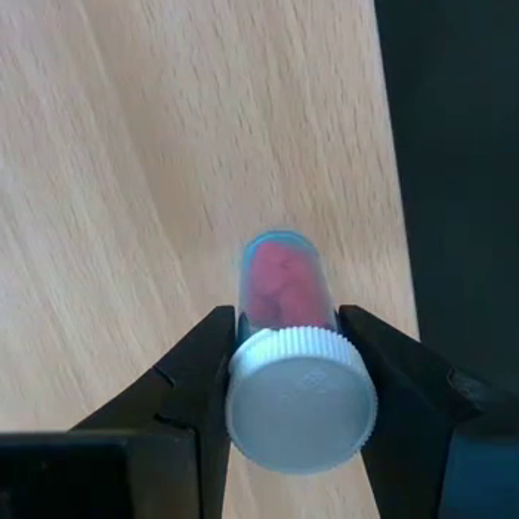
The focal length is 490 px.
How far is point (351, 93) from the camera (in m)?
0.12
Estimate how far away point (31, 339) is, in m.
0.15
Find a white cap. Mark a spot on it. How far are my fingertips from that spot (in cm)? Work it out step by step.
Where the fingertips would meet: pixel (301, 337), depth ~ 10.9 cm
White cap: pixel (303, 395), depth ~ 7.9 cm
Forward = object depth - fingertip depth = 7.9 - 10.9 = -3.0 cm
Right of the fingertips ~ -0.2 cm
Down from the fingertips ~ 0.5 cm
Total distance = sqrt(forward**2 + right**2 + down**2) = sqrt((-3.0)**2 + (-0.2)**2 + 0.5**2) = 3.0 cm
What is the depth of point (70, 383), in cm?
15.9
